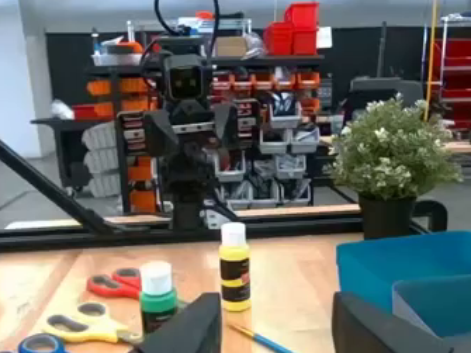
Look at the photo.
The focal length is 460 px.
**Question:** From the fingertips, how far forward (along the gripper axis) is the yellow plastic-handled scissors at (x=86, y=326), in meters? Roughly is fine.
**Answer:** 0.32 m.

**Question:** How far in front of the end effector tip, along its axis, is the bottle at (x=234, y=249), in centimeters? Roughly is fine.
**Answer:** 37 cm.

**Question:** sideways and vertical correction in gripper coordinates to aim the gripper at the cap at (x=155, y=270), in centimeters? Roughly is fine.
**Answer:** Left by 8 cm, down by 11 cm.

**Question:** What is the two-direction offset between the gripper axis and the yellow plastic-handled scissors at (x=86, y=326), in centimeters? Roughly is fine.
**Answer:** Left by 17 cm, down by 21 cm.

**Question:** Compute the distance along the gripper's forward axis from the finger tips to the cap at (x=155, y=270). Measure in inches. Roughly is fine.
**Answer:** 10 in.

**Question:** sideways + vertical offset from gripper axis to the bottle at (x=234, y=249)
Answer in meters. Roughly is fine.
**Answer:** Left by 0.01 m, down by 0.14 m.

